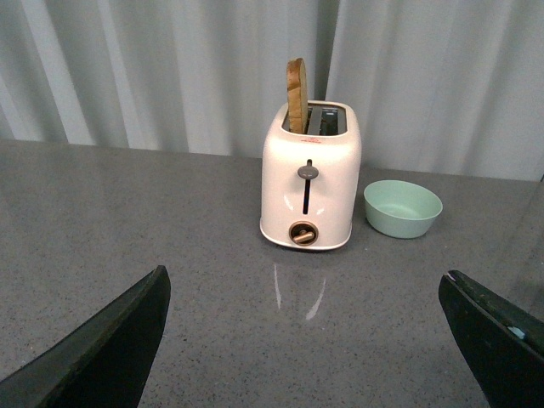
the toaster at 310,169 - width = 12.1 centimetres.
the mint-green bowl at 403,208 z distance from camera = 57.8 centimetres.
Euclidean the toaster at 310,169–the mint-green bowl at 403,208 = 26.6 centimetres.
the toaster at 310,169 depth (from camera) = 38.8 centimetres.
